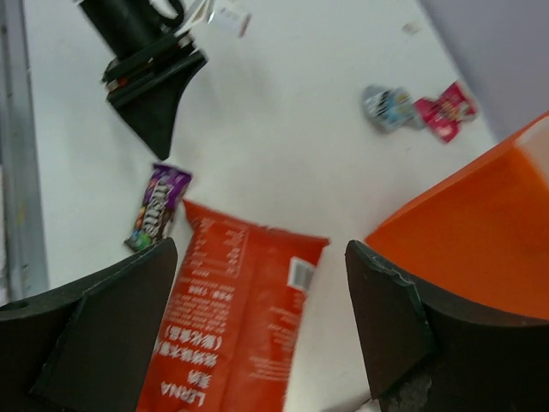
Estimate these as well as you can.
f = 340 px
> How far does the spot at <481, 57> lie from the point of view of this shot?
about 575 millimeters
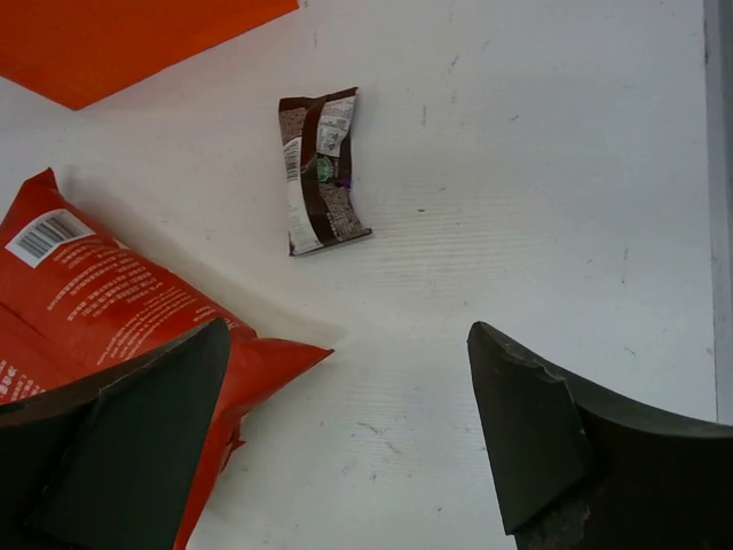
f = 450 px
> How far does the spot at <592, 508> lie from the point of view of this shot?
about 70 millimeters
